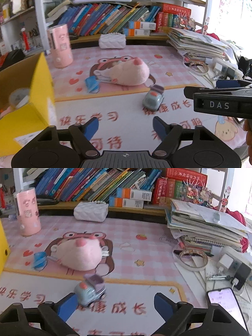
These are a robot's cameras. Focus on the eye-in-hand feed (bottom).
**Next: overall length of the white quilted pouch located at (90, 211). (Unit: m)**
0.130 metres

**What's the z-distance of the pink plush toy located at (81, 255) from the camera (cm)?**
28.8 centimetres

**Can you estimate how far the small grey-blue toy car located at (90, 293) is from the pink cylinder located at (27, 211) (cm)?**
37.0 centimetres

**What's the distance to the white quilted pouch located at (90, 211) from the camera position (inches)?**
20.6 inches

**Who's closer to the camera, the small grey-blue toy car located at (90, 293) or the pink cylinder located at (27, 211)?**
the small grey-blue toy car

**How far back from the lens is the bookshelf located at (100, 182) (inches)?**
23.6 inches

